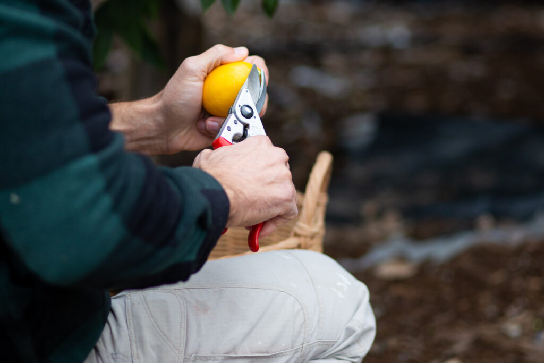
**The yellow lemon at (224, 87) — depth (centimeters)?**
Close to 79.6 cm.

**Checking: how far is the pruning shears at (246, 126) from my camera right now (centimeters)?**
Maybe 77.5 cm.

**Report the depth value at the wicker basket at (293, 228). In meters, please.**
0.926 m from the camera.

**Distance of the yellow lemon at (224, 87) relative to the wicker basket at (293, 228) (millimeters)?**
220 mm or so.

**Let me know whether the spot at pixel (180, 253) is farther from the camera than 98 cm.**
no

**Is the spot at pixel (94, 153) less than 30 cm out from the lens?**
no

